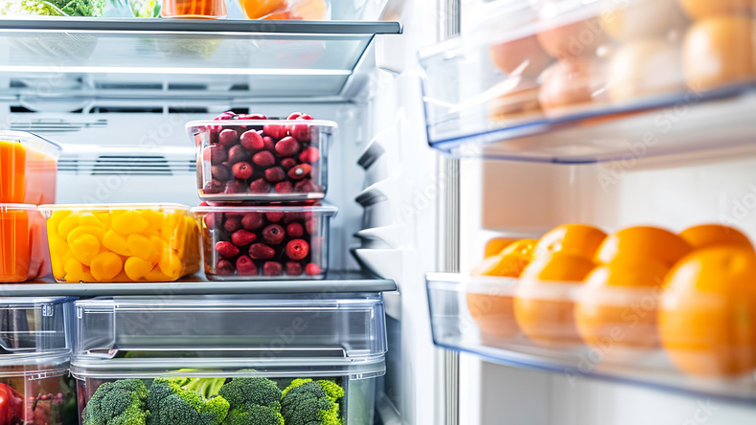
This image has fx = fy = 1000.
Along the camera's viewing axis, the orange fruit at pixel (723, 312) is 54.2 cm out.
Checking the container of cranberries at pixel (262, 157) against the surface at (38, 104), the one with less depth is the container of cranberries at pixel (262, 157).
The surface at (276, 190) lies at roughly 102.3 cm from the camera.
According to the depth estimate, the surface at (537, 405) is 81.8 cm from the camera.
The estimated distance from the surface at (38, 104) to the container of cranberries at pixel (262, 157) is 34.7 cm.
